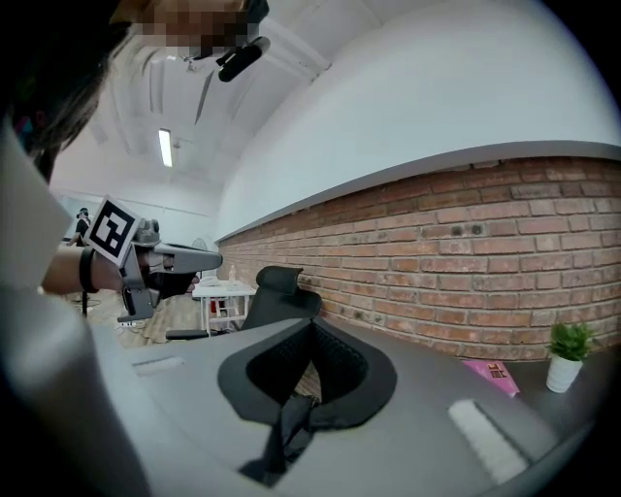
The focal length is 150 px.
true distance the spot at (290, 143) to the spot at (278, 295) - 42.7 inches
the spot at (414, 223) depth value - 18.9 inches
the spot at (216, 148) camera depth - 84.0 inches
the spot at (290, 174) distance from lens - 35.2 inches
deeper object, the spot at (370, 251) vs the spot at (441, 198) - The spot at (370, 251)
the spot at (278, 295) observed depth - 33.1 inches
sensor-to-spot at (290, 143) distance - 38.1 inches
